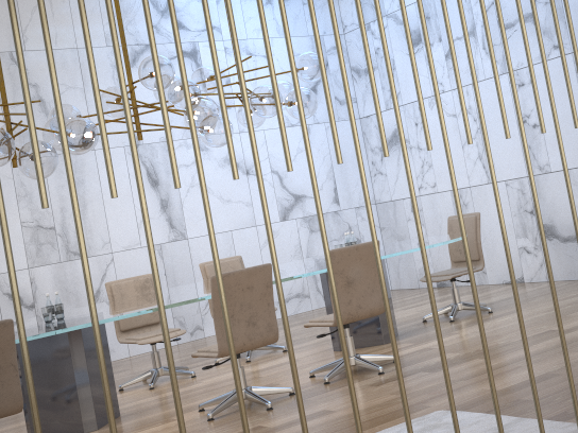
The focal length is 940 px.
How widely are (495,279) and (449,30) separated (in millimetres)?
7921

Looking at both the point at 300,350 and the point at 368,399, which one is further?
the point at 300,350

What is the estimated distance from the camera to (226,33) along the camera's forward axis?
40.9 ft

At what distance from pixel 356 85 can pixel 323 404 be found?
769 cm

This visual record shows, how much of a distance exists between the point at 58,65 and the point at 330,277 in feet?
27.4

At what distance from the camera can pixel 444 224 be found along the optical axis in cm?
1231

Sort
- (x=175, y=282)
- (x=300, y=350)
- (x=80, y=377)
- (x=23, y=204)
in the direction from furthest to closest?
(x=175, y=282), (x=23, y=204), (x=300, y=350), (x=80, y=377)

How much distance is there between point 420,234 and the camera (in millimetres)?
3940

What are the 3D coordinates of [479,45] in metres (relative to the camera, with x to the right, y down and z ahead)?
(2.32, -2.08, 11.25)

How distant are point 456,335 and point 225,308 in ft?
17.0

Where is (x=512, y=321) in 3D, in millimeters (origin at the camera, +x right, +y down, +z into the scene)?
(2027, 947, 8516)

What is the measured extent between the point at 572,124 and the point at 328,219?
12.9ft

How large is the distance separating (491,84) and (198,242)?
4.14m

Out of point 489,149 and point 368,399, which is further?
point 368,399

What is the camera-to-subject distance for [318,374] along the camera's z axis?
771 cm

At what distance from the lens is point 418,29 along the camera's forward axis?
39.8 ft

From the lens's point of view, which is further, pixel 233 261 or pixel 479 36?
pixel 479 36

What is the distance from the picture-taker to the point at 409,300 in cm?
1169

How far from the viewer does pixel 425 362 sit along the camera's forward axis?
7.30 meters

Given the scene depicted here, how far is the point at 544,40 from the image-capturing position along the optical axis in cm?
1038

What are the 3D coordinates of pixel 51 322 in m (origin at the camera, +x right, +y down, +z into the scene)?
(-1.79, 0.79, 7.30)

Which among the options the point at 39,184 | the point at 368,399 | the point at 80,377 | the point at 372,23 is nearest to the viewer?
the point at 39,184

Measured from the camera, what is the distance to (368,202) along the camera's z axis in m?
3.81
